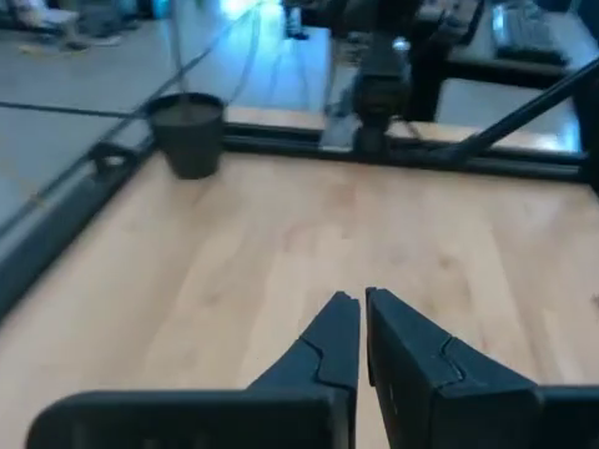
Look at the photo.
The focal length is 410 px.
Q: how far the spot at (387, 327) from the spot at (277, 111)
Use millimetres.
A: ~775 millimetres
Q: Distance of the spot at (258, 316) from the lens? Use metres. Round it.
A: ~0.43 metres
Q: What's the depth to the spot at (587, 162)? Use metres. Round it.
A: ~0.62 metres
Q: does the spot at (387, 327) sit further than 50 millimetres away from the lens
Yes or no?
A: yes
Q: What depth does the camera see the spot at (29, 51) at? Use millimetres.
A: ~3636 millimetres
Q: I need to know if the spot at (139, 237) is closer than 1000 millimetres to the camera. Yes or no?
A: yes
